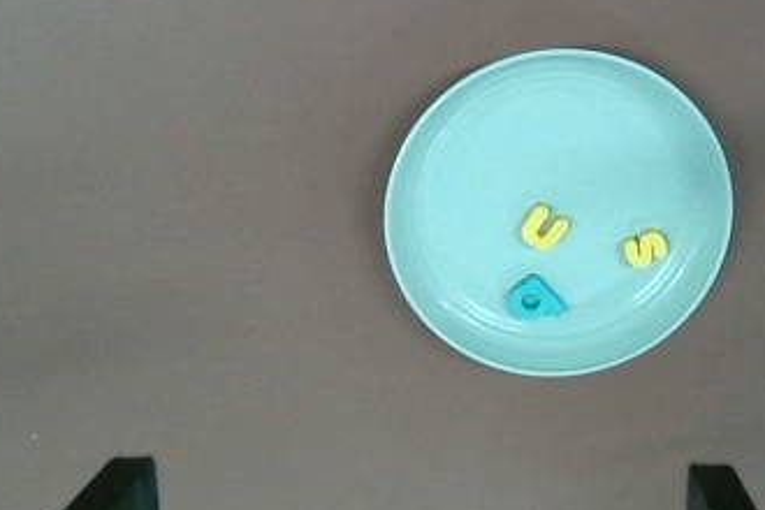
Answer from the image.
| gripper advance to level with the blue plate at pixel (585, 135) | 357 mm |
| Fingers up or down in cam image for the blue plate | up |
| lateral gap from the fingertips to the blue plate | right: 69 mm |
